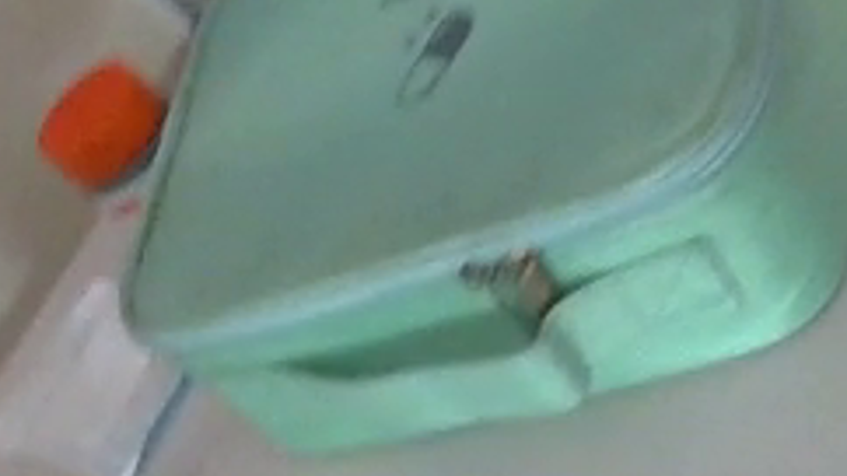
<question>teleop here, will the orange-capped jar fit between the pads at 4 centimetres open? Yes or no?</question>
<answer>no</answer>
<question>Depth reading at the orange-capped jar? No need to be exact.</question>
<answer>54 centimetres</answer>
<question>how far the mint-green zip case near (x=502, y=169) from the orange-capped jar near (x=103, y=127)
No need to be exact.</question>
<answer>20 centimetres</answer>
